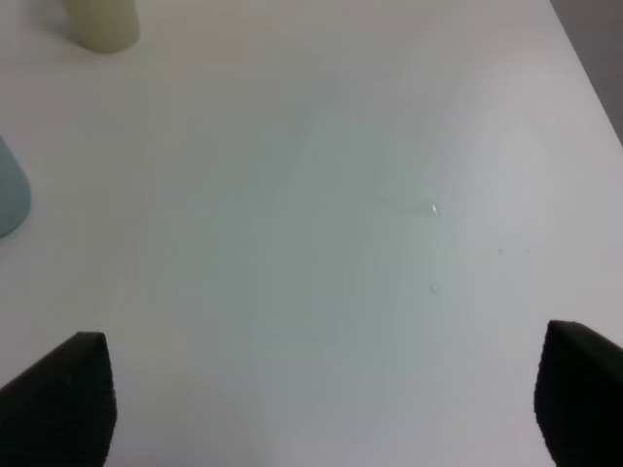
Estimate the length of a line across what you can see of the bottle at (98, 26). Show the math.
Actual size ≈ 5.5 cm
Edges: (74, 26), (139, 26)
Size in the image = 139 − 74 = 65 px
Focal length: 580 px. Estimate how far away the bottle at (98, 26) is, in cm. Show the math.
Depth = focal length × actual size / size in the image = 580 × 5.5 / 65 = 49.1 cm
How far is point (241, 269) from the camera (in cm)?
40.0
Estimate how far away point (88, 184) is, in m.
0.450
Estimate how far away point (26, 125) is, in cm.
48.9
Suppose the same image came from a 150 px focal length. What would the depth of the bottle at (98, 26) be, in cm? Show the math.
Depth = focal length × actual size / size in the image = 150 × 5.5 / 65 = 12.7 cm
